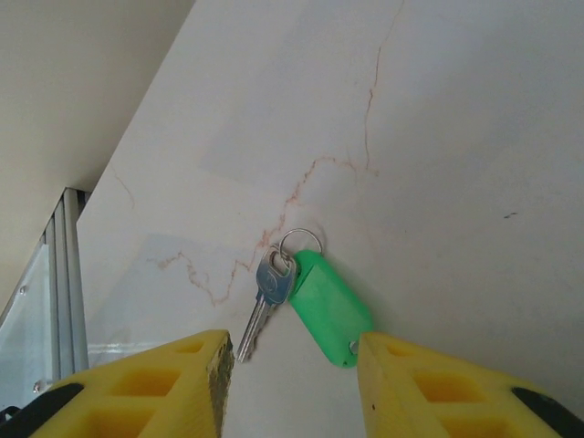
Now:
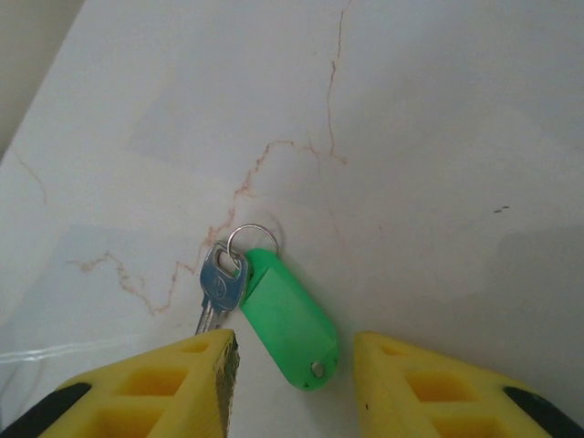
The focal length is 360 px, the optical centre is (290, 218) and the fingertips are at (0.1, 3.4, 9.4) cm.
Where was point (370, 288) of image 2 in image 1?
[397, 282]
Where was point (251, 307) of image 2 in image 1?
[298, 300]
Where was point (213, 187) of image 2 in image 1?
[268, 197]
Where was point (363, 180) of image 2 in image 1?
[392, 190]
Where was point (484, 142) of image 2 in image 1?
[497, 157]
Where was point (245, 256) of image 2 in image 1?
[294, 258]
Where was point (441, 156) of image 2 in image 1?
[459, 169]
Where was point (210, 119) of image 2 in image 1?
[267, 141]
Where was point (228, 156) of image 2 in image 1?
[281, 171]
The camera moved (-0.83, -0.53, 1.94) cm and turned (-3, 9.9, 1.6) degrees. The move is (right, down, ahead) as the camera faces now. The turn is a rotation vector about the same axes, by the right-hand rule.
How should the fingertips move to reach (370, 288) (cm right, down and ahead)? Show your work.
Same point in image 1: (397, 282)
Lens distortion: small
Corrected for the turn = (397, 282) rotated by (3, -9.9, -1.6) degrees = (333, 259)
Parallax in x = 333 − 370 = -37 px
Pixels from centre = 333 − 290 = 43 px
Depth = (focal length × move right − pixels from centre × move ahead) ÷ parallax = (360 × (-0.83) − 43 × 1.94) ÷ (-37) = (-298.8 − 83.42) ÷ (-37) = -382.22 ÷ (-37) = 10.3 cm
Right of the camera = (x − centre x) × depth ÷ focal length = (370 − 290) × 10.3 ÷ 360 = 2.3 cm
Down from the camera = (y − centre y) × depth ÷ focal length = (288 − 218) × 10.3 ÷ 360 = 2.0 cm
Offset = (right, down, depth) − fingertips = (2.3, 2.0, 10.3) − (0.1, 3.4, 9.4) = (2.2, -1.4, 0.9) cm
Is that point where the fingertips would close? maybe
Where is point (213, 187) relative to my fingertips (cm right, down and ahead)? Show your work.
Same point in image 1: (268, 197)
Lens distortion: small
Corrected for the turn = (268, 197) rotated by (3, -9.9, -1.6) degrees = (203, 179)
Parallax in x = 203 − 213 = -10 px
Pixels from centre = 203 − 290 = -87 px
Depth = (focal length × move right − pixels from centre × move ahead) ÷ parallax = (360 × (-0.83) − (-87) × 1.94) ÷ (-10) = (-298.8 − (-168.78)) ÷ (-10) = -130.02 ÷ (-10) = 13.0 cm
Right of the camera = (x − centre x) × depth ÷ focal length = (213 − 290) × 13.0 ÷ 360 = -2.8 cm
Down from the camera = (y − centre y) × depth ÷ focal length = (187 − 218) × 13.0 ÷ 360 = -1.1 cm
Offset = (right, down, depth) − fingertips = (-2.8, -1.1, 13.0) − (0.1, 3.4, 9.4) = (-2.9, -4.5, 3.6) cm
Is that point where the fingertips would close? no
